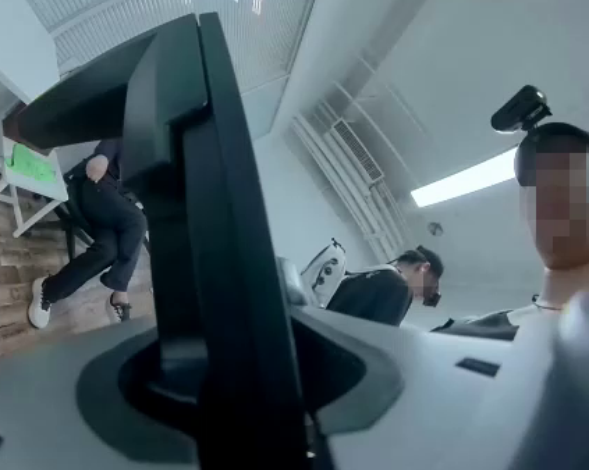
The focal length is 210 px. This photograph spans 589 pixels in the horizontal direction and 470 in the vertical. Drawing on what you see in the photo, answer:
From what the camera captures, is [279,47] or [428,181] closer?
[279,47]

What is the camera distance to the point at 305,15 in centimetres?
108.0

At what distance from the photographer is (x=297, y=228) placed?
313.0cm

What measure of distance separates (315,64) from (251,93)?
0.791 m

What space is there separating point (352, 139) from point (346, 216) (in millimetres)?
1258

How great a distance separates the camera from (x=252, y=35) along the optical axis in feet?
3.294

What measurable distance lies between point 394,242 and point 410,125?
1.565 metres

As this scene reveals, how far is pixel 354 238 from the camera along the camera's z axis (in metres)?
3.478

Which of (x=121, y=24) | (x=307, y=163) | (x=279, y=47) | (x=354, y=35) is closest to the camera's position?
(x=121, y=24)

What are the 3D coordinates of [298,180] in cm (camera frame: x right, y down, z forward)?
(8.1, -83.4, 317.9)

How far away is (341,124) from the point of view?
2.487 metres

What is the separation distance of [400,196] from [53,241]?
389.0 centimetres

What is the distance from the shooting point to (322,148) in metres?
2.804

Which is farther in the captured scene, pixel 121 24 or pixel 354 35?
pixel 354 35

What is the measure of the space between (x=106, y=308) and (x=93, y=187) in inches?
24.37

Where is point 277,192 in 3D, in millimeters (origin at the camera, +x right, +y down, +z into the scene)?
(-230, -614, 3019)

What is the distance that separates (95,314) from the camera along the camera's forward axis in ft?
3.162

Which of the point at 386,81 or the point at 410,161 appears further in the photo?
the point at 410,161

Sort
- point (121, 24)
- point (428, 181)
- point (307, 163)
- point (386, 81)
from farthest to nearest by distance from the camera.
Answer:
point (307, 163) > point (428, 181) > point (386, 81) > point (121, 24)

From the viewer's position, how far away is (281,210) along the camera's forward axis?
304.0 cm

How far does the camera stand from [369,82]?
2165 millimetres

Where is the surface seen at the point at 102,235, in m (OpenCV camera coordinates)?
(-0.844, 0.033, 0.692)

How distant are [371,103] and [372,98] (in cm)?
12.6
